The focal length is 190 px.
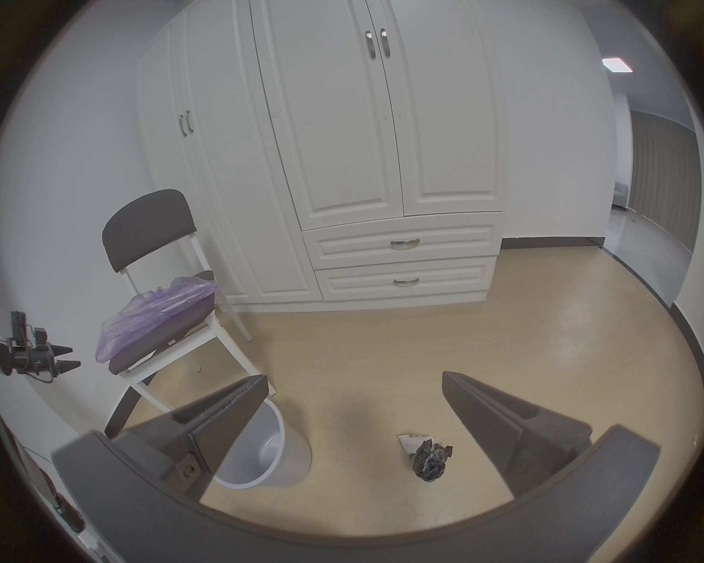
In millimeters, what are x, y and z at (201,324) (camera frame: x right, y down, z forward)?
(-411, 118, 429)

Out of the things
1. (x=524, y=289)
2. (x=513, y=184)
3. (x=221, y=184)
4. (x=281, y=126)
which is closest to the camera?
(x=281, y=126)

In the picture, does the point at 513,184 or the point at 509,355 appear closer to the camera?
the point at 509,355

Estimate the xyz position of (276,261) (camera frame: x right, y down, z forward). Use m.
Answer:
(-0.346, -0.093, 0.835)

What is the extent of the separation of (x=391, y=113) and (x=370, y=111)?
0.213 feet

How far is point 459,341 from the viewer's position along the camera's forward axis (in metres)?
0.68

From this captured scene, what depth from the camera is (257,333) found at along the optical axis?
932mm

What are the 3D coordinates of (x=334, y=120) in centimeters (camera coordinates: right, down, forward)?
(-5.7, -51.6, 49.5)

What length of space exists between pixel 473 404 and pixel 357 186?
67.2 cm

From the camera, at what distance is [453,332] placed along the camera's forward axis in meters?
0.72

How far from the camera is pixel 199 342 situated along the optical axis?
413mm

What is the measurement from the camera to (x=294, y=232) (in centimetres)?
74.1

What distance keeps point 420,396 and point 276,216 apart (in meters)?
0.84

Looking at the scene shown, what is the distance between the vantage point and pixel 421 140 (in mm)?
500

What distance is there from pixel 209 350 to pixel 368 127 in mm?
1265

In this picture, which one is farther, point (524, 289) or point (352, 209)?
point (524, 289)

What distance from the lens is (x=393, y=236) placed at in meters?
0.69

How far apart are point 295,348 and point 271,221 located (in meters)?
0.56

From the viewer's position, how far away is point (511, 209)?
1.01 m

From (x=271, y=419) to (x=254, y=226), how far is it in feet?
2.37

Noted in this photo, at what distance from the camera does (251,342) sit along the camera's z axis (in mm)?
884

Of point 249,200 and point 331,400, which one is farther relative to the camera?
point 249,200

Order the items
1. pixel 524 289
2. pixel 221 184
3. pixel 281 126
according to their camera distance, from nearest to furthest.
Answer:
pixel 281 126 → pixel 221 184 → pixel 524 289
